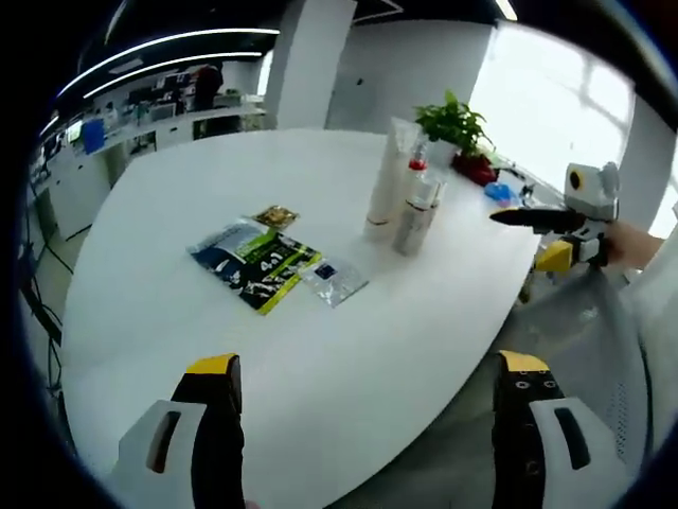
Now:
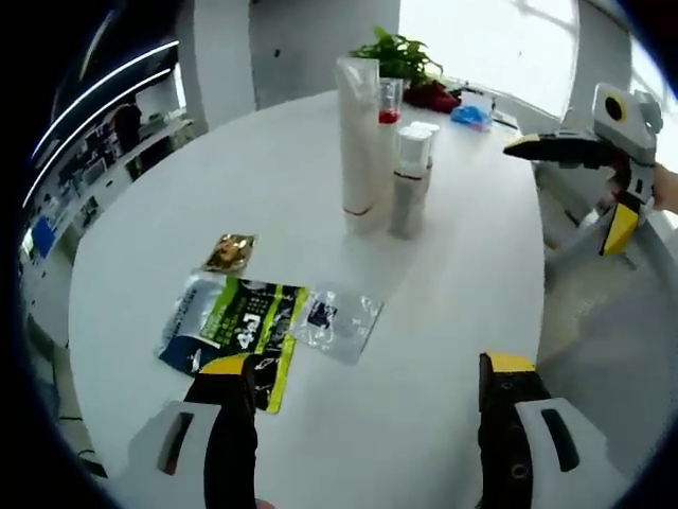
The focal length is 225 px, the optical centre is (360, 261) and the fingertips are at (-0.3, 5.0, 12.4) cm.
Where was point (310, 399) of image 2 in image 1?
[295, 316]
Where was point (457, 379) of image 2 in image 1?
[403, 347]
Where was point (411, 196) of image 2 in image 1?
[413, 222]
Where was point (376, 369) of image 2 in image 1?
[348, 316]
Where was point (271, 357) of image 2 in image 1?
[279, 282]
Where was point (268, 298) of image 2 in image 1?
[293, 250]
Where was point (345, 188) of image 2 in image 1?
[371, 202]
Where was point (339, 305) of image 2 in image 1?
[338, 270]
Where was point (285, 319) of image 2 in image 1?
[298, 265]
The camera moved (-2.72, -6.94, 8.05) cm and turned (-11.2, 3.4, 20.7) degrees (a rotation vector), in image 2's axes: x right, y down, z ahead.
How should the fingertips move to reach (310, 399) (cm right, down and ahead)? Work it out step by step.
In image 1: (295, 316)
Lens distortion: too large to triangulate
Depth by eye: about 14.6 cm
Right of the camera: about -3.8 cm
Down from the camera: about 10.6 cm
Offset = (right, down, depth) - fingertips = (-3.8, 10.6, 14.6) - (-0.3, 5.0, 12.4) = (-3.5, 5.6, 2.2) cm
Would closing now pinch that exact spot? no
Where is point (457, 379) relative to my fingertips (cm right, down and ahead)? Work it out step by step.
In image 1: (403, 347)
Lens distortion: too large to triangulate
Depth by eye: about 15.4 cm
Right of the camera: about 8.0 cm
Down from the camera: about 9.7 cm
Offset = (right, down, depth) - fingertips = (8.0, 9.7, 15.4) - (-0.3, 5.0, 12.4) = (8.3, 4.7, 3.0) cm
Would closing now pinch that exact spot? no
